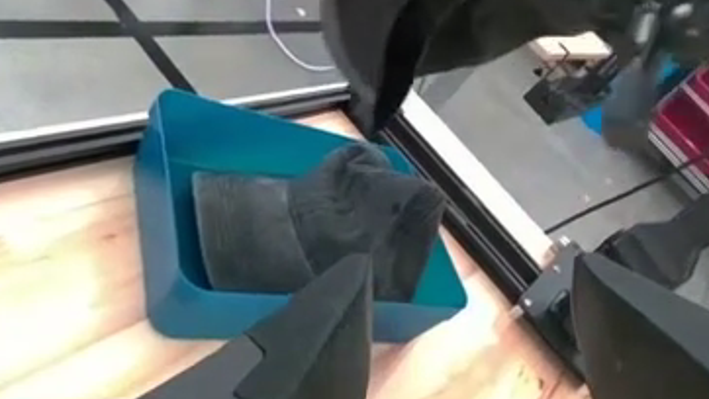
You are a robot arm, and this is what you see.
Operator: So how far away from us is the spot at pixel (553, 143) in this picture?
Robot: Roughly 3.63 meters.
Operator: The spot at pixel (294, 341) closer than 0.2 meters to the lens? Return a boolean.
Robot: True
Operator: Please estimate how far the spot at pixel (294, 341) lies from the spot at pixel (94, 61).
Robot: ~2.06 meters
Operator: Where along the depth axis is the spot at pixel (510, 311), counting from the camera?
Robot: About 0.69 meters.
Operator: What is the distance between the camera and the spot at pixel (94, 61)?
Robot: The spot at pixel (94, 61) sits about 1.94 meters away.
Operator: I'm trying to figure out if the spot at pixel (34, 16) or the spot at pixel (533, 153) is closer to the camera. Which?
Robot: I'd say the spot at pixel (34, 16).
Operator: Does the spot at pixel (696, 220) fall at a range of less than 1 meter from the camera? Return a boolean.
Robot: True
